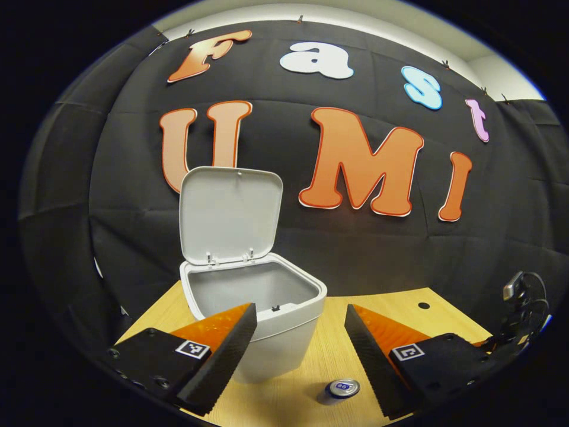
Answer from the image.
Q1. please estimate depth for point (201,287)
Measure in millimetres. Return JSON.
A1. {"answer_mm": 348}

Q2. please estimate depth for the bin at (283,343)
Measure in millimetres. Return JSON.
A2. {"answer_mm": 237}

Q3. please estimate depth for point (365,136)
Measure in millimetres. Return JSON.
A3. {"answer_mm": 445}

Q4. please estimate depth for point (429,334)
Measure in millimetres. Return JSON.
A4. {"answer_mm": 360}

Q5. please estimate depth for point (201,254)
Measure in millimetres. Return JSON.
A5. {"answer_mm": 345}

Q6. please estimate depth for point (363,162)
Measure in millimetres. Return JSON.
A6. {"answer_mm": 465}

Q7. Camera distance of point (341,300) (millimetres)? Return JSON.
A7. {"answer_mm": 632}

